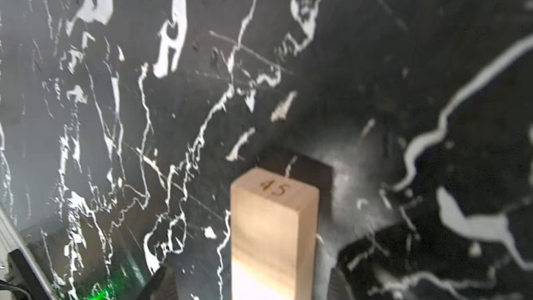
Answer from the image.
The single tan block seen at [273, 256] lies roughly 1.6 centimetres from the fingertips.
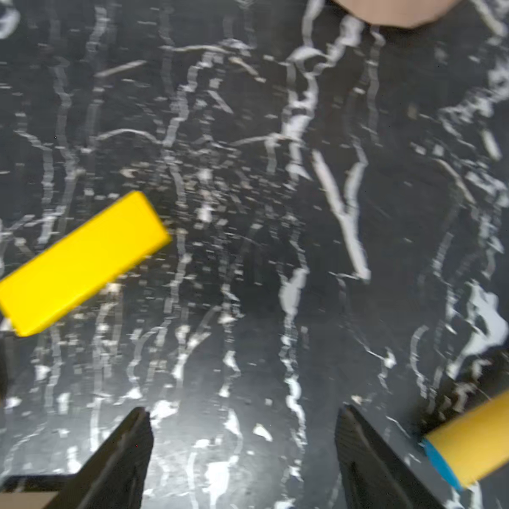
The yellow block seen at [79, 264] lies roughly 11.5 centimetres from the fingertips.
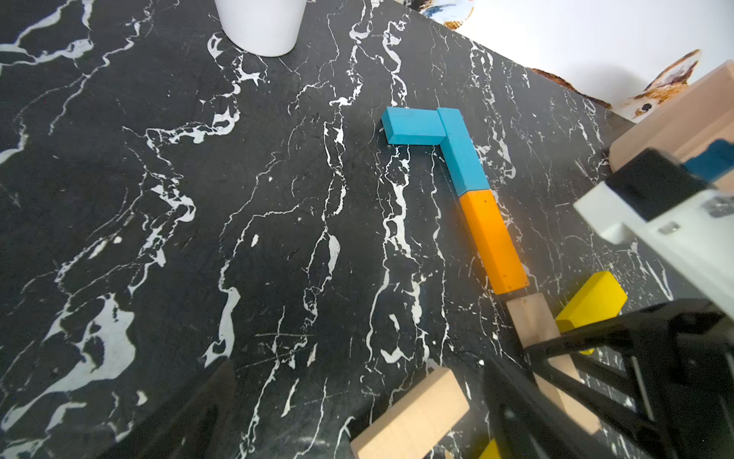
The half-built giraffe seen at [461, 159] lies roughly 20.6 centimetres from the fingertips.
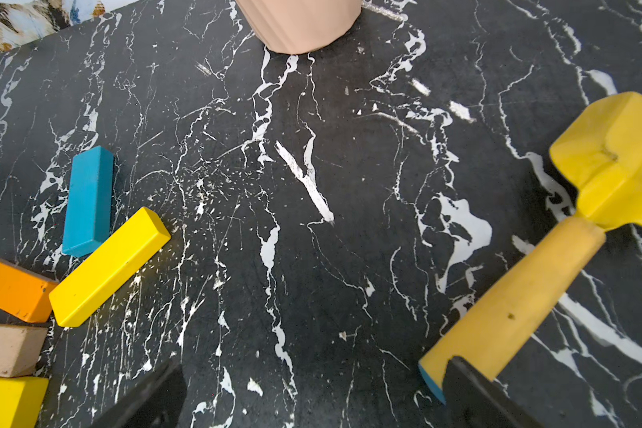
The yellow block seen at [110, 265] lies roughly 17.9 centimetres from the fingertips.
